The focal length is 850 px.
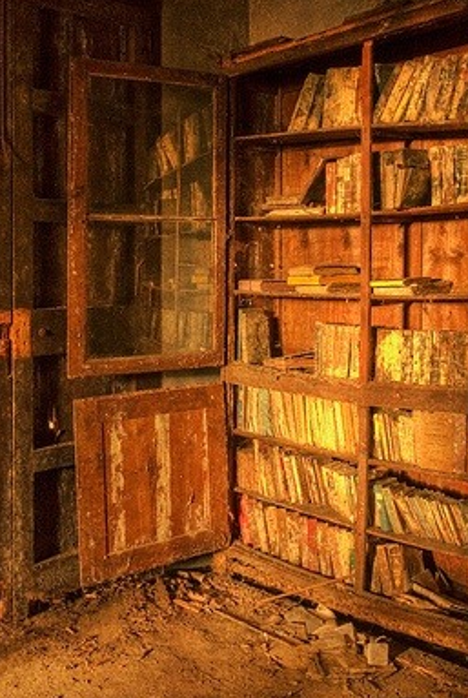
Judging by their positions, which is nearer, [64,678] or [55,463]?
[64,678]

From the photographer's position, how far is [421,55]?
15.4 feet

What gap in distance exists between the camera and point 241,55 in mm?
5057

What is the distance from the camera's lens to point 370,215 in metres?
4.36

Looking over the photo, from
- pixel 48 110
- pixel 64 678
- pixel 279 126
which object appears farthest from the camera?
pixel 279 126

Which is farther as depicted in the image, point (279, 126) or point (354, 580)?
point (279, 126)

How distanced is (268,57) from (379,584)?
114 inches

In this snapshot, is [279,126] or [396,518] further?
[279,126]

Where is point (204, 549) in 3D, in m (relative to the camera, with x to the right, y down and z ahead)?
(-0.17, 1.18, 4.90)

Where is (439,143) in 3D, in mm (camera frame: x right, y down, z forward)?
(1083, -1083, 4654)

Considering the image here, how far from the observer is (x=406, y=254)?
186 inches

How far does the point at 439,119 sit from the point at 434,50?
0.63 meters

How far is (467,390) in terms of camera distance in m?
3.99

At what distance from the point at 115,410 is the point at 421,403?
61.3 inches

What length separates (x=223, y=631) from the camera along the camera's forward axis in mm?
4366

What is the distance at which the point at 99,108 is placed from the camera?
15.5 feet

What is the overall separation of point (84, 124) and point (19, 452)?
1.71 metres

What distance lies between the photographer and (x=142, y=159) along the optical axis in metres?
4.92

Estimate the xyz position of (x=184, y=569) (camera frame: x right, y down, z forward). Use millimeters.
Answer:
(-302, 1361, 5141)

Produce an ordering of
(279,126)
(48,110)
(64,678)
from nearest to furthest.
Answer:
(64,678) < (48,110) < (279,126)

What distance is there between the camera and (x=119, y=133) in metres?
4.82

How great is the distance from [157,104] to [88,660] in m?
3.09

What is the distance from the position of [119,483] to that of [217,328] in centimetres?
112
